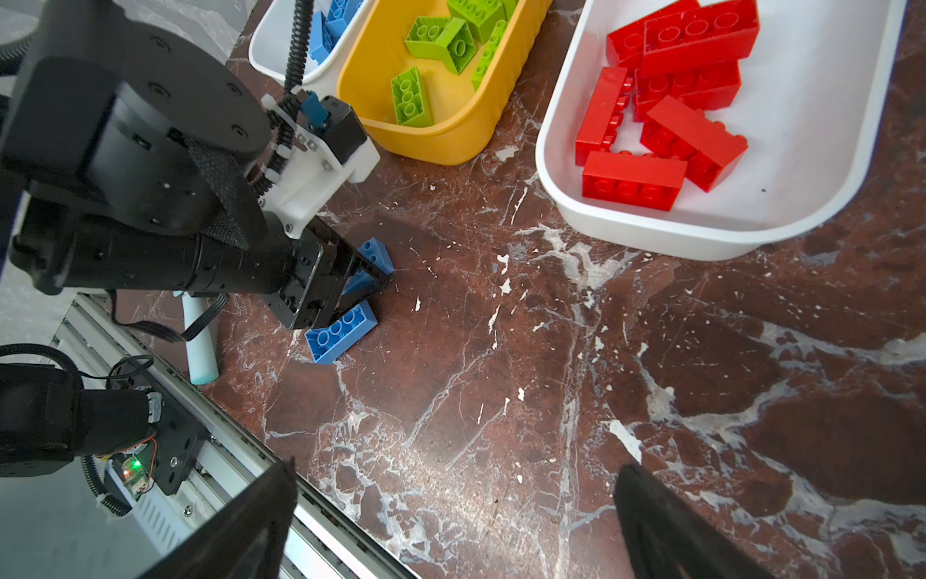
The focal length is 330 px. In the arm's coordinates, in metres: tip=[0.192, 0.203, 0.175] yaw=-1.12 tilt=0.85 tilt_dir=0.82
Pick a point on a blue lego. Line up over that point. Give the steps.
Blue lego: at (329, 342)
Where the gripper would land: (533, 431)
Gap right in the image ≈ -0.180 m
Gap up in the image ≈ 0.071 m
Image right, in the arm's axes = (cos(yaw), sin(yaw)) = (cos(-1.12), sin(-1.12)) = (0.436, -0.900)
Image up, in the arm's axes = (-sin(yaw), cos(yaw)) = (0.900, 0.436)
Move = gap right × image right + gap up × image up = -0.180 × (0.436, -0.900) + 0.071 × (0.900, 0.436) = (-0.015, 0.193) m
Target = tip + move = (0.192, 0.203) + (-0.015, 0.193) = (0.177, 0.396) m
Length of the move = √((-0.015)² + 0.193²) = 0.194 m
Lined up already (within 0.02 m)? 0.194 ≥ 0.02, so no
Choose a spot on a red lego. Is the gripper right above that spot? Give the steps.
Red lego: at (680, 133)
Where the gripper would land: (533, 431)
Gap right in the image ≈ 0.119 m
Gap up in the image ≈ 0.184 m
Image right, in the arm's axes = (cos(yaw), sin(yaw)) = (cos(-1.12), sin(-1.12)) = (0.436, -0.900)
Image up, in the arm's axes = (-sin(yaw), cos(yaw)) = (0.900, 0.436)
Move = gap right × image right + gap up × image up = 0.119 × (0.436, -0.900) + 0.184 × (0.900, 0.436) = (0.217, -0.027) m
Target = tip + move = (0.192, 0.203) + (0.217, -0.027) = (0.409, 0.176) m
Length of the move = √(0.217² + (-0.027)²) = 0.219 m
Lined up (within 0.02 m)? 0.219 ≥ 0.02, so no
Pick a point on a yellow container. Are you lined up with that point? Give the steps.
Yellow container: at (468, 113)
Where the gripper would land: (533, 431)
Gap right in the image ≈ -0.023 m
Gap up in the image ≈ 0.222 m
Image right, in the arm's axes = (cos(yaw), sin(yaw)) = (cos(-1.12), sin(-1.12)) = (0.436, -0.900)
Image up, in the arm's axes = (-sin(yaw), cos(yaw)) = (0.900, 0.436)
Move = gap right × image right + gap up × image up = -0.023 × (0.436, -0.900) + 0.222 × (0.900, 0.436) = (0.190, 0.117) m
Target = tip + move = (0.192, 0.203) + (0.190, 0.117) = (0.382, 0.320) m
Length of the move = √(0.190² + 0.117²) = 0.223 m
Lined up (within 0.02 m)? 0.223 ≥ 0.02, so no
